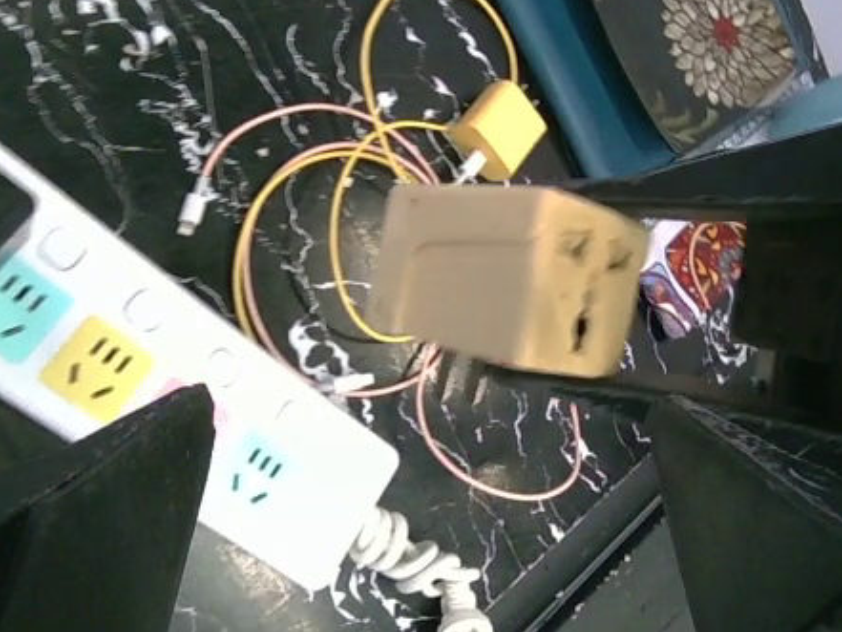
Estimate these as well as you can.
> What's nearer the camera in this picture, the white power strip @ [79, 331] or the yellow charger plug @ [503, 126]?
the white power strip
> How wide does the hand have to open to take the yellow charger plug @ [503, 126]?
about 0.058 m
> what's the real distance the yellow charger plug @ [503, 126] to the white power strip @ [79, 331]
about 0.253 m
